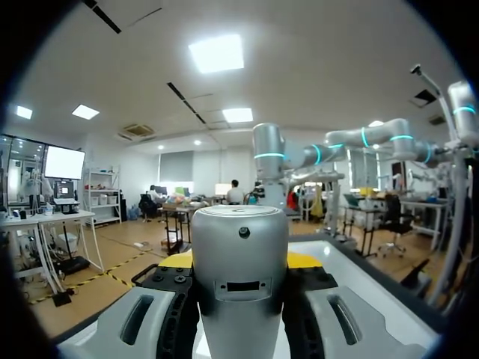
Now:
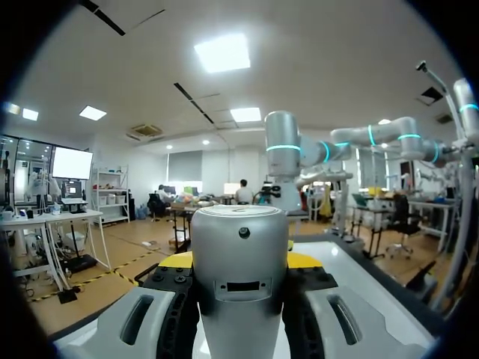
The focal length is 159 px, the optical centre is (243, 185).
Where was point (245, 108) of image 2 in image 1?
[238, 108]
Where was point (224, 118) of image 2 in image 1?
[216, 118]
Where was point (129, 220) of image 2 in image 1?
[120, 221]
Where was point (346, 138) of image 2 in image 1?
[340, 140]
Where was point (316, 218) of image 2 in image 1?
[308, 218]
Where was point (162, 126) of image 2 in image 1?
[154, 126]
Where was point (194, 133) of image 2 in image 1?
[186, 133]
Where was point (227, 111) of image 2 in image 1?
[220, 112]
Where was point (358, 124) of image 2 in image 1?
[351, 126]
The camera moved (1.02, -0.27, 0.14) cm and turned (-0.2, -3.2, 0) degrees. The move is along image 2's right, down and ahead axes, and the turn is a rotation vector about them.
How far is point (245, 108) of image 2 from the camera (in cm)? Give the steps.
In image 1: (238, 108)
Lens distortion: too large to triangulate
Depth by eye ≈ 296.9 cm
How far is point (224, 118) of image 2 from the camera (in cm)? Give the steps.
In image 1: (216, 118)
Lens distortion: small
With the camera's turn undone = (216, 118) rotated by (0.2, 3.2, 0) degrees = (225, 118)
Parallax in x = 225 - 224 = 1 px, too small to triangulate
Depth by eye ≈ 345.7 cm
